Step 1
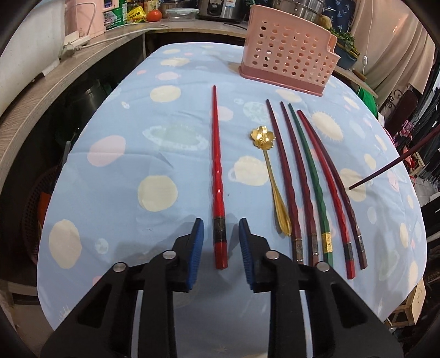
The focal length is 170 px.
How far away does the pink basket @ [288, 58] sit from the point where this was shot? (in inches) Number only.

8.9

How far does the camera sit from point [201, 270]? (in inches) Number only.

4.3

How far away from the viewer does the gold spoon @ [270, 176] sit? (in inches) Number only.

6.3

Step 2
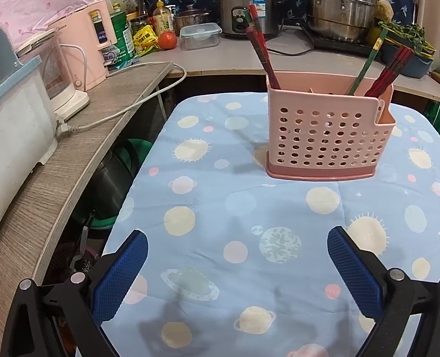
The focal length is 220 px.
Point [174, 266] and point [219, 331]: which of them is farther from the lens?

point [174, 266]

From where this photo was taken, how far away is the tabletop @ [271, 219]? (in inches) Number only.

11.1

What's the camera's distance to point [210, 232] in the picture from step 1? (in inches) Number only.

4.9

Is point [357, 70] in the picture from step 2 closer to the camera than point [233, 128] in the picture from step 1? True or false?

false

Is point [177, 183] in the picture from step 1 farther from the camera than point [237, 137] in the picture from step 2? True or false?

false

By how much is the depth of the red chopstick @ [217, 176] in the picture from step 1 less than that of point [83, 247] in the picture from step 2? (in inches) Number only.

12.3

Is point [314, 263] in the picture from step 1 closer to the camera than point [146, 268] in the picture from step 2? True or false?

true

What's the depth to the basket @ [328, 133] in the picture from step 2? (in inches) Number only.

9.8

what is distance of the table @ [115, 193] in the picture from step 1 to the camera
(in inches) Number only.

5.1

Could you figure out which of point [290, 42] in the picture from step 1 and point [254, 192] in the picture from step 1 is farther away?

point [290, 42] in the picture from step 1

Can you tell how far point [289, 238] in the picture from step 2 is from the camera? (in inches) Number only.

10.3

